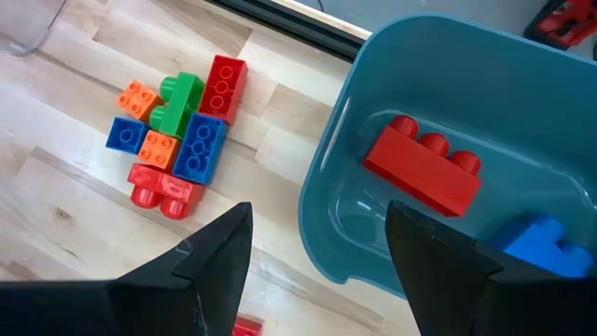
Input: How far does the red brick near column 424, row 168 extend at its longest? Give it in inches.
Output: 3.8 inches.
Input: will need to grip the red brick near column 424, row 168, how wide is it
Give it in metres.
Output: 0.059 metres.
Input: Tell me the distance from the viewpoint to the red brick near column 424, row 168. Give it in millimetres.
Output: 264 millimetres.
